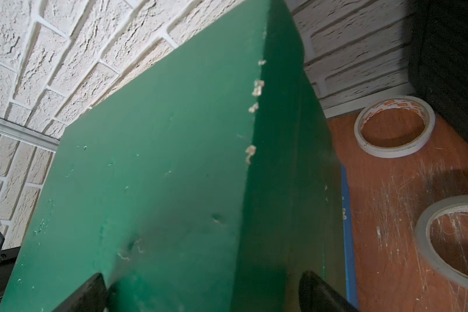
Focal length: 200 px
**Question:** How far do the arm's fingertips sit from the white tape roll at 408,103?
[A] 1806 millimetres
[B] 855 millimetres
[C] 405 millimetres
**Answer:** C

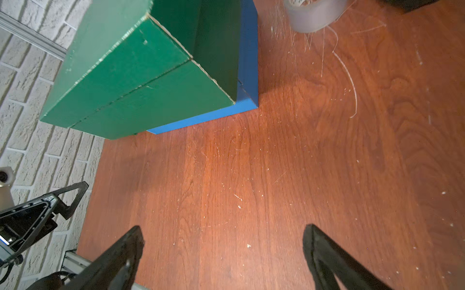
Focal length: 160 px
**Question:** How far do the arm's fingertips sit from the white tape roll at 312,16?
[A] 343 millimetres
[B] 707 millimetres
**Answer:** A

